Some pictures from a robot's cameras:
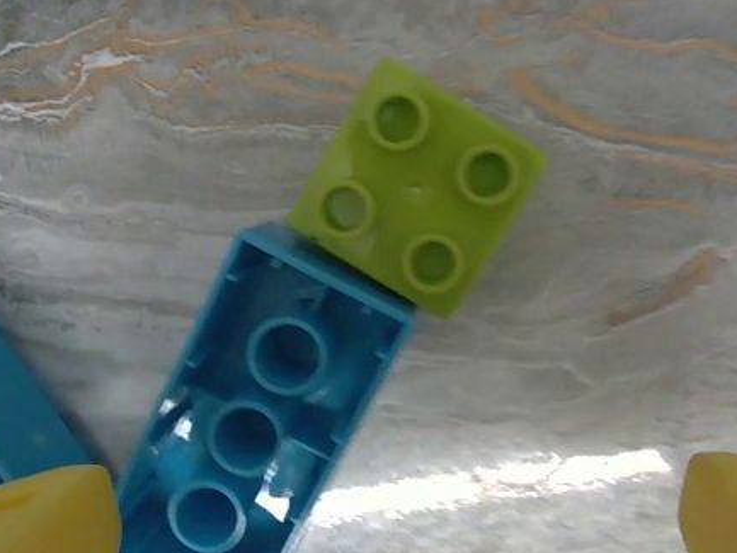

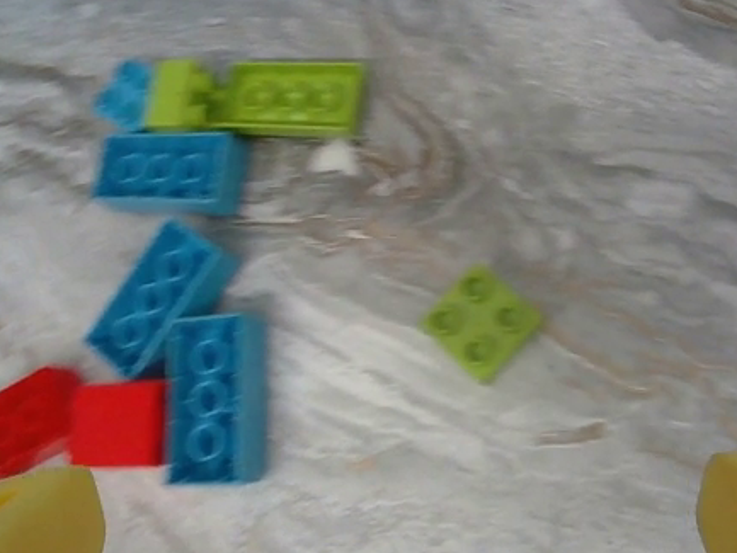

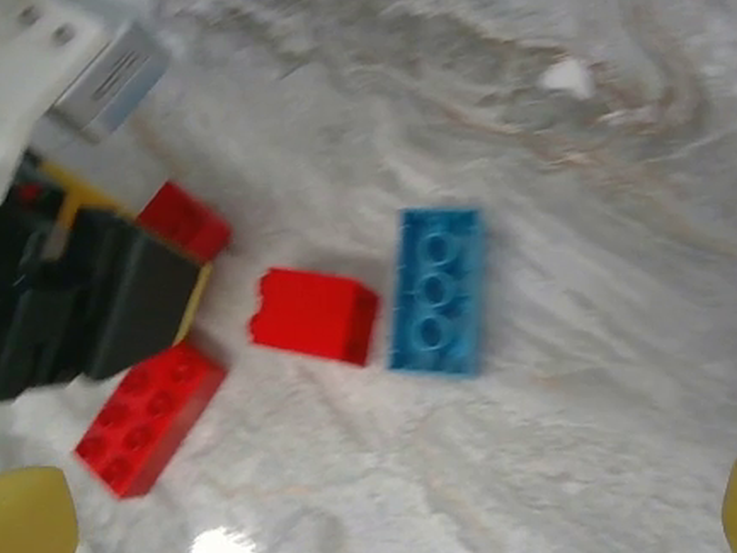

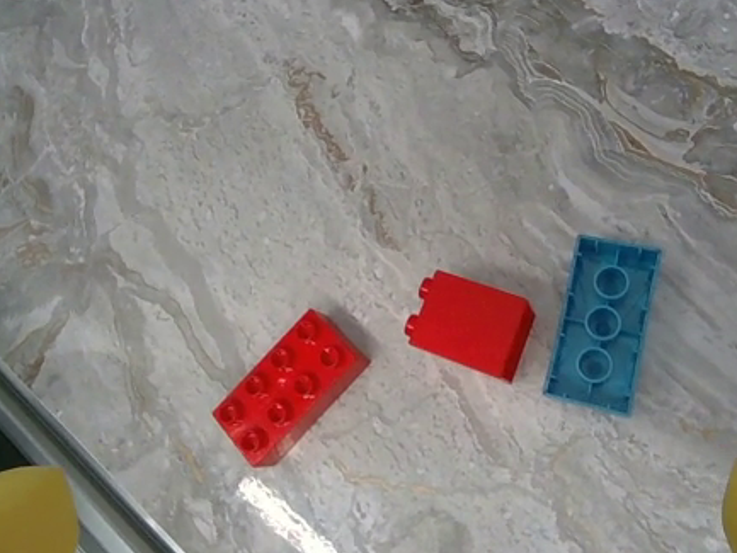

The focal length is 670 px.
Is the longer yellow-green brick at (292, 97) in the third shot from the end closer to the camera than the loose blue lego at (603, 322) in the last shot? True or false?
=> false
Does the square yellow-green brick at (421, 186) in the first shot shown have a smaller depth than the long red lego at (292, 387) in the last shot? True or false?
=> true
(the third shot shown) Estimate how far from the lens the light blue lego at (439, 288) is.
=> 25.3 cm
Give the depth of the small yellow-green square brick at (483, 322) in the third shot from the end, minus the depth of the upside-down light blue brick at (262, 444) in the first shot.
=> 12.0 cm
